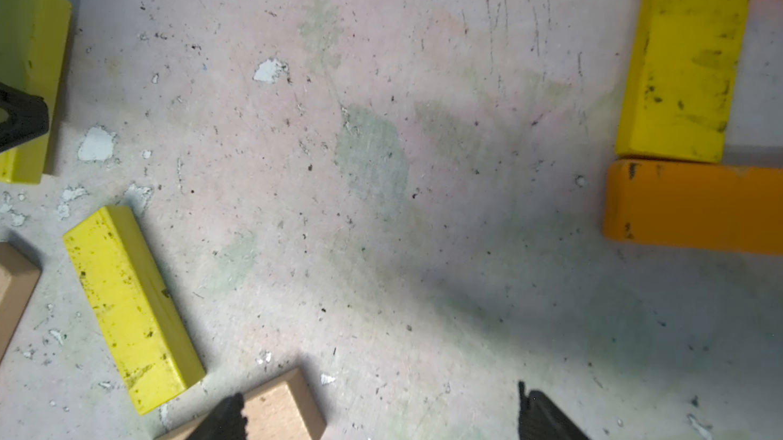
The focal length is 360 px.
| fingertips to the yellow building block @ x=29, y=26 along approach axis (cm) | 12.1 |
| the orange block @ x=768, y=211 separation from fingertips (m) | 0.145 |
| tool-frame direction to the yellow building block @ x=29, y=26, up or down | up |
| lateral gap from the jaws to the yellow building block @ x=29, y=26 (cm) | 16.2 to the left |
